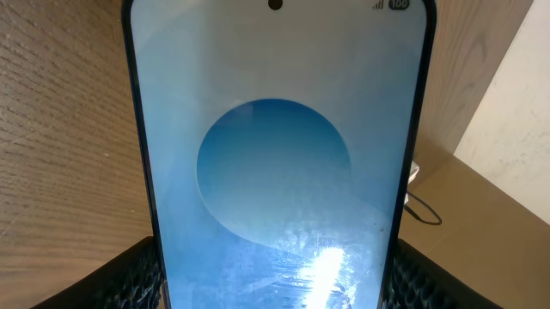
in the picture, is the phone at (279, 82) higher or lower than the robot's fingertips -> Higher.
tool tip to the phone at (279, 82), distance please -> 5.7cm.
